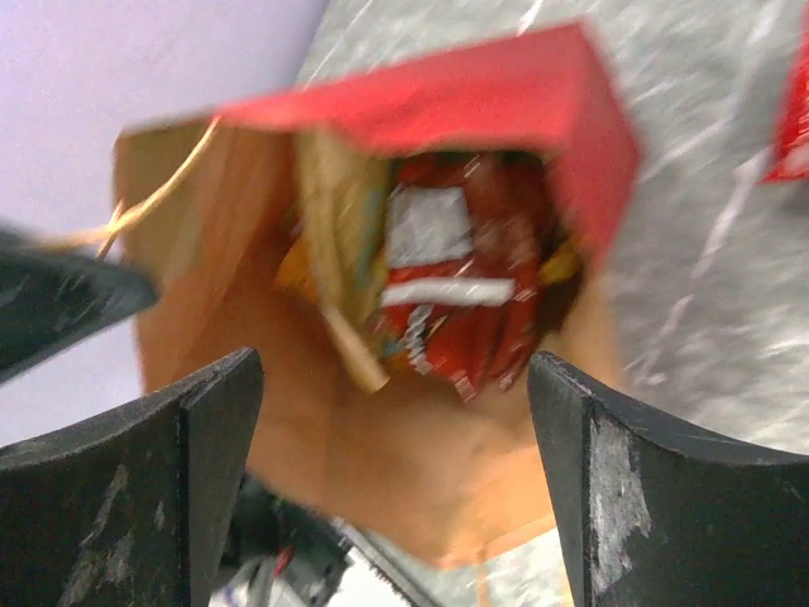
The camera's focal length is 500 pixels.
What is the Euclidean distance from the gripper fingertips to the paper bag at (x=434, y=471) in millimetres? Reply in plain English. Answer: That's about 250 millimetres.
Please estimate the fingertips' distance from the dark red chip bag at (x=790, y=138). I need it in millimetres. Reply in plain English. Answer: My estimate: 302 millimetres.
